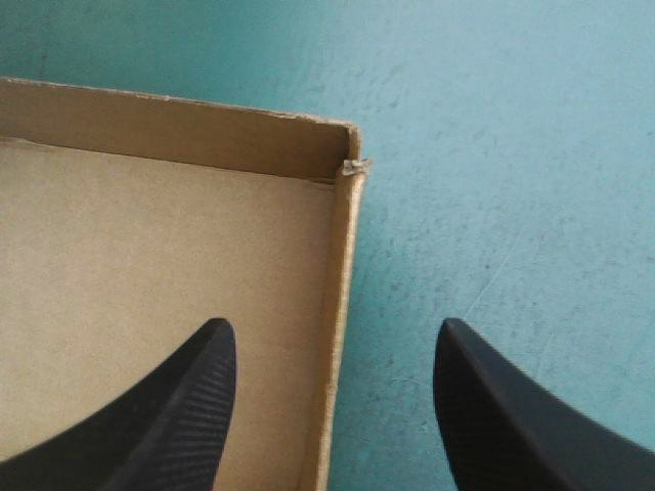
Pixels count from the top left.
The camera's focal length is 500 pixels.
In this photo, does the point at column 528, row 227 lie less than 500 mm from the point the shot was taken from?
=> Yes
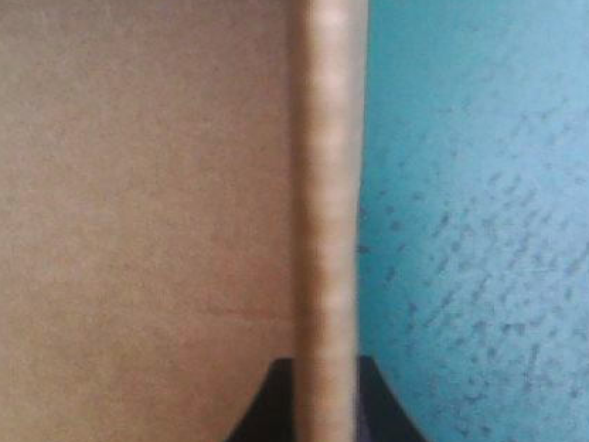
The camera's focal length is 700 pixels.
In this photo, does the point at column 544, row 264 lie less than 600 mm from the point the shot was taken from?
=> Yes
